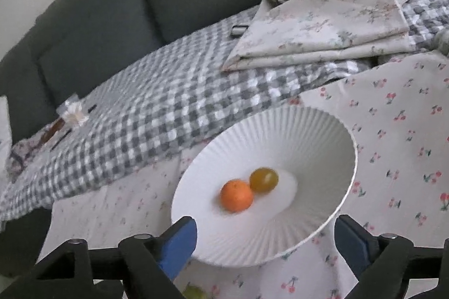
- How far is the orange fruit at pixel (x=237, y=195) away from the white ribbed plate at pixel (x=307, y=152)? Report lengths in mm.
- 93 mm
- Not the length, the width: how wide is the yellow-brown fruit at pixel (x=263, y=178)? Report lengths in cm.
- 3.3 cm
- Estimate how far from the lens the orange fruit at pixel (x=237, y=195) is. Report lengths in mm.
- 330 mm
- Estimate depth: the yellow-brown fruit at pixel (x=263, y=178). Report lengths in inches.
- 13.3 in
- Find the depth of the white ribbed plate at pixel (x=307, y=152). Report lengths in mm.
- 349 mm
